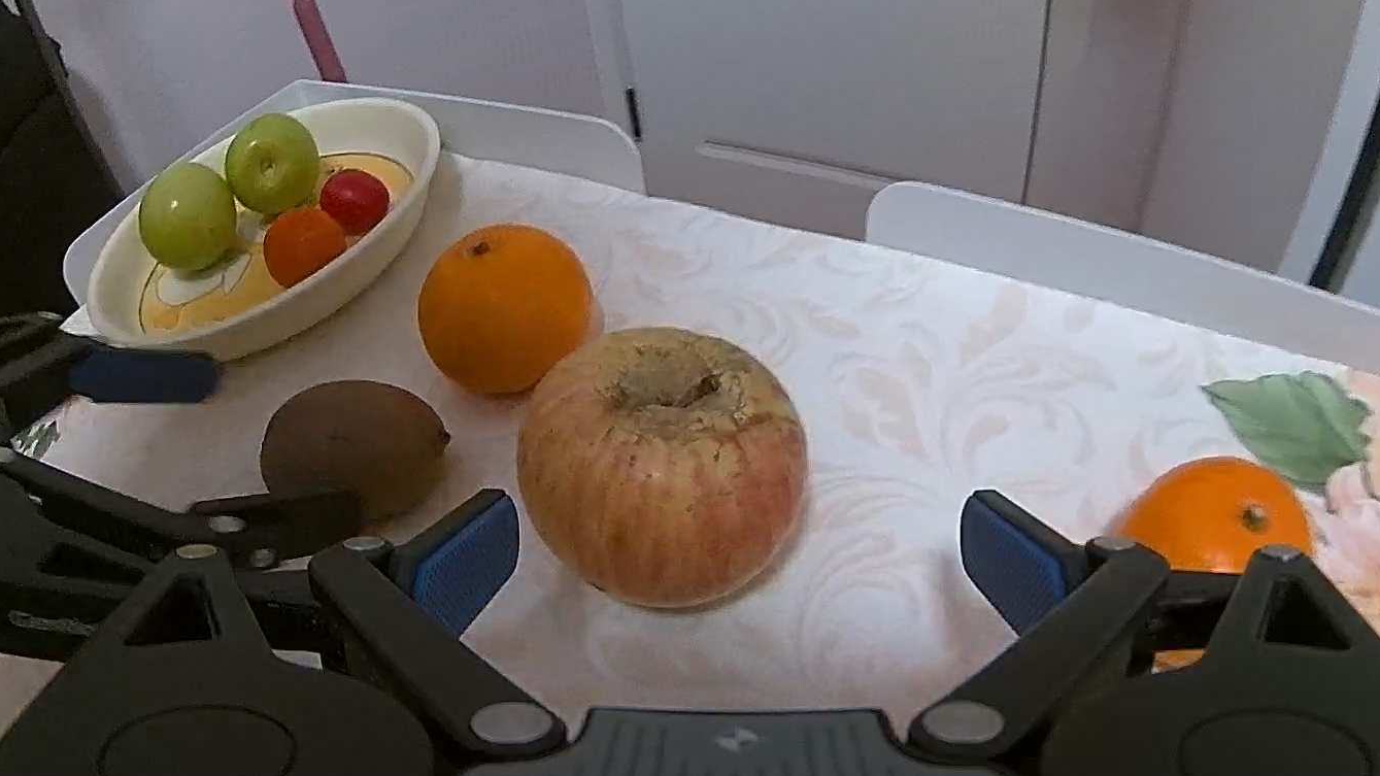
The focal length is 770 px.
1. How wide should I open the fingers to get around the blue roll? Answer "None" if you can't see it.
None
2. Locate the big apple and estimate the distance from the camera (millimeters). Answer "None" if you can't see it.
x=662, y=464, 162 mm
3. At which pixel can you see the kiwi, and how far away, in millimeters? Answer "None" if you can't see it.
x=351, y=445, 206 mm
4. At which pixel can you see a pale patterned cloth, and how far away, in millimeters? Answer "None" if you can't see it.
x=930, y=386, 249 mm
